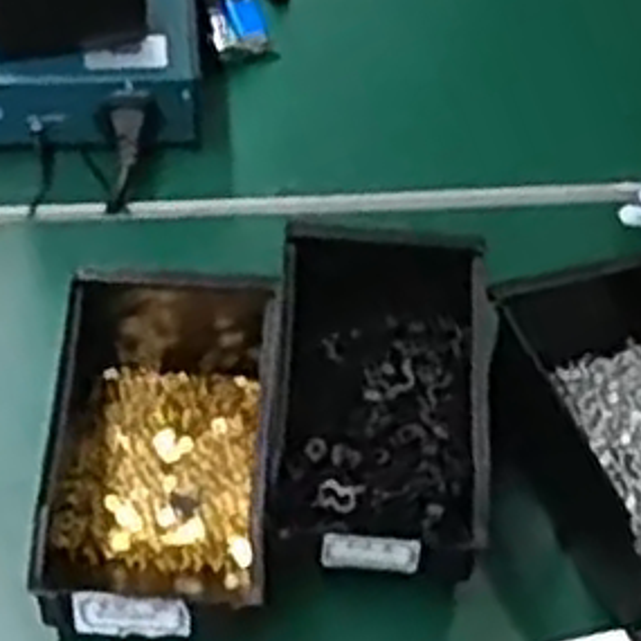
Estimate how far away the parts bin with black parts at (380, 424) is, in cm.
69.2
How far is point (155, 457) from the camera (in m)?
0.644
